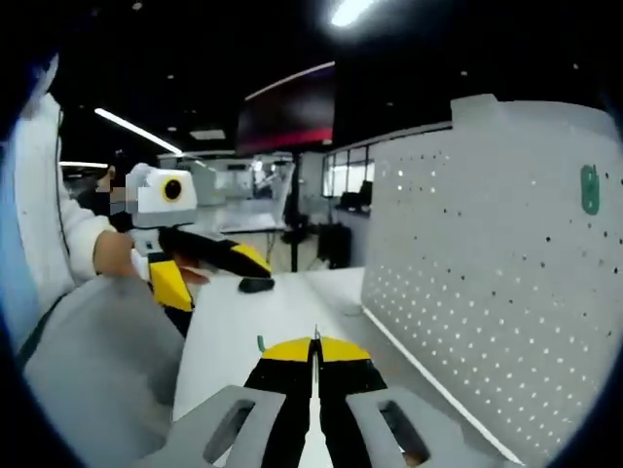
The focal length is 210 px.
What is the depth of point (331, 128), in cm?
60.4
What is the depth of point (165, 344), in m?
0.252
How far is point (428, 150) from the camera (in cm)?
25.5
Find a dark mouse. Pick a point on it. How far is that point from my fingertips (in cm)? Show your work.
Where the fingertips would meet: at (332, 326), depth ≈ 12.8 cm
Dark mouse: at (249, 285), depth ≈ 50.8 cm
Ahead = object depth - fingertip depth = 50.8 - 12.8 = 38.0 cm
Right of the fingertips ≈ -18.1 cm
Down from the fingertips ≈ 5.7 cm
Total distance = sqrt(ahead^2 + right^2 + down^2) = sqrt(38.0^2 + (-18.1)^2 + 5.7^2) = 42.5 cm
